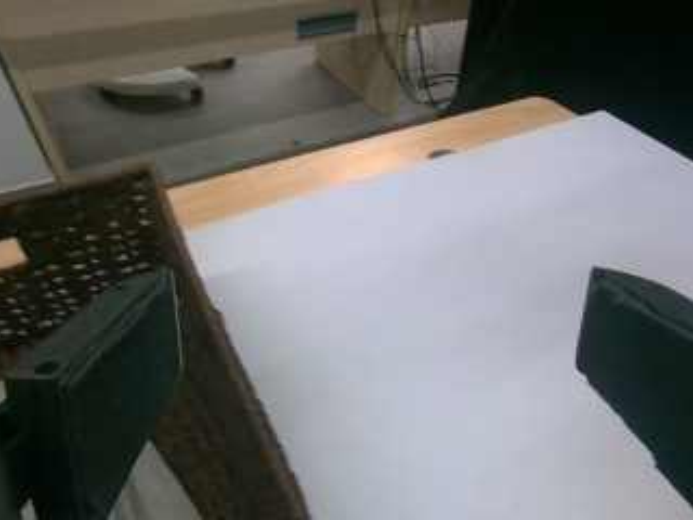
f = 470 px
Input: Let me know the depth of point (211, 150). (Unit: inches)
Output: 64.9 inches
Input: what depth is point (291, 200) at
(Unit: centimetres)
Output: 48.5 centimetres
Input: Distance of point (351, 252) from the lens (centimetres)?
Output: 43.6 centimetres
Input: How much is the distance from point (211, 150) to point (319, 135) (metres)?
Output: 0.396 metres
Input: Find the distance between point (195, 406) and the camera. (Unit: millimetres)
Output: 313 millimetres
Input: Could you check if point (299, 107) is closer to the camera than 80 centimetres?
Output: no
